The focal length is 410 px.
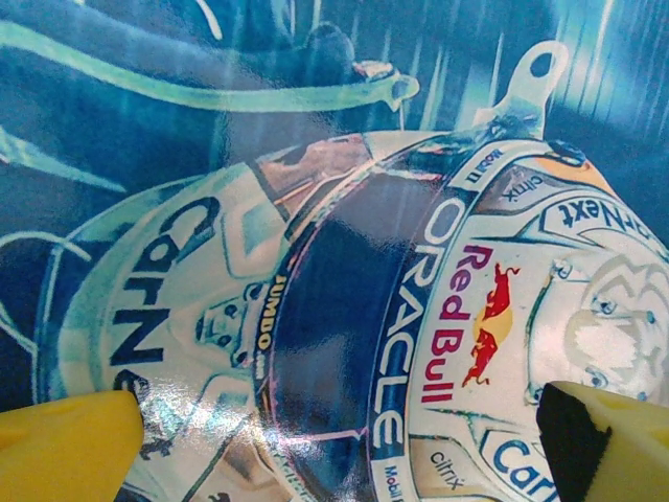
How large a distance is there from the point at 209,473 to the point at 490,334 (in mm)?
92

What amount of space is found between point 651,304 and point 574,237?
6.5cm

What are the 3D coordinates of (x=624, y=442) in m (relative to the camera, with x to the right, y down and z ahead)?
(0.048, 0.031, 0.066)

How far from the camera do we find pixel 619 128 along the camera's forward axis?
0.443 feet

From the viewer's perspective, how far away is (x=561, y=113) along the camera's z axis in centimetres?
12.2

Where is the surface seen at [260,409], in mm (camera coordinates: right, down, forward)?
(-18, 40, 105)

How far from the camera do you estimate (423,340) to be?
0.399ft

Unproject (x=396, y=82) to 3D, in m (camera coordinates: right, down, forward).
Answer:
(0.016, -0.041, 0.099)

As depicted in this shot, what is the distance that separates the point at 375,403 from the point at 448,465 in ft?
0.147

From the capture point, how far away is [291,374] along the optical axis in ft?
0.349

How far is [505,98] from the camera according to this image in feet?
0.369

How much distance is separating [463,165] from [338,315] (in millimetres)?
53

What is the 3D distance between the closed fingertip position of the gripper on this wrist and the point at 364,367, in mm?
23

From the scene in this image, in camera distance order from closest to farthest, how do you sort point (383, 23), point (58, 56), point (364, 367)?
point (58, 56) → point (383, 23) → point (364, 367)

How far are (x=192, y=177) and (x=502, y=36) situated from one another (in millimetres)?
88

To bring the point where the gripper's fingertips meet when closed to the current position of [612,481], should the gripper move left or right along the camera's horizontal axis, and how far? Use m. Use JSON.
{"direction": "right", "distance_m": 0.047}

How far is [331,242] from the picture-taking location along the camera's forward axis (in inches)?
4.01

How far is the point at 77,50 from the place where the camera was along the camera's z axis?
73 mm

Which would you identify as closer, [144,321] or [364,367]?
[144,321]

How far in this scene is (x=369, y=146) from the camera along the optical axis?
0.327 ft

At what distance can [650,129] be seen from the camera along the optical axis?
0.142 metres

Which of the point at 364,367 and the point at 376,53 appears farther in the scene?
the point at 364,367

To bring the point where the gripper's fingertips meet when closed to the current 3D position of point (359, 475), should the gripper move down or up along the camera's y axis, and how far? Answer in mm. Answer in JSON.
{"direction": "down", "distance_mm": 33}

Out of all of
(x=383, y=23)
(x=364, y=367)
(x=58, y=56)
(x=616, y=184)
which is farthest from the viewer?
(x=616, y=184)

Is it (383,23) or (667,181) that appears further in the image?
(667,181)

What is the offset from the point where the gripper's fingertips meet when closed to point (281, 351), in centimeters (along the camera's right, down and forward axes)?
(-1.3, -1.0, 1.0)
